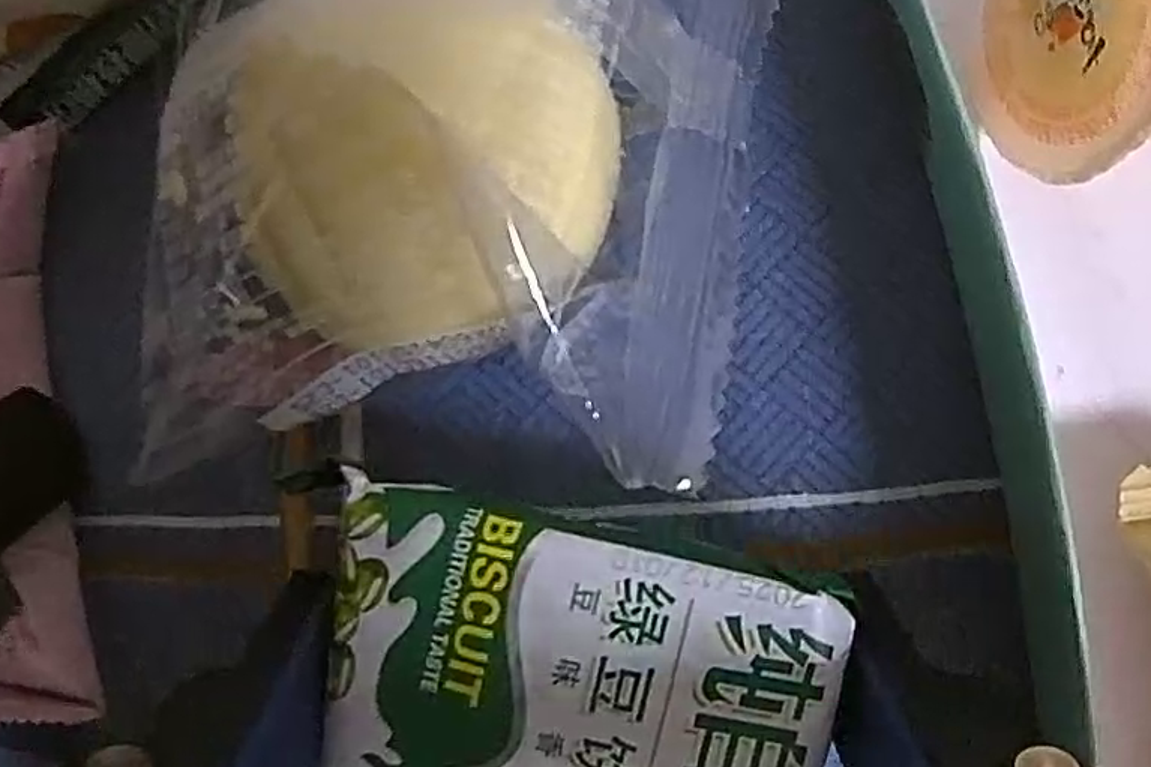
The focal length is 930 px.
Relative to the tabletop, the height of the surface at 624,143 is 0.029 metres.
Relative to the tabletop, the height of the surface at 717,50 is 0.026 metres.
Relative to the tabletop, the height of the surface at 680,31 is 0.029 metres.
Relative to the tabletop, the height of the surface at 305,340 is 0.021 metres.
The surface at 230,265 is 0.025 metres above the tabletop.
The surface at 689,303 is 0.028 metres above the tabletop.
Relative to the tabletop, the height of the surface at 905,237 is 0.000 metres.
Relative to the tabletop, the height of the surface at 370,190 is 0.032 metres.
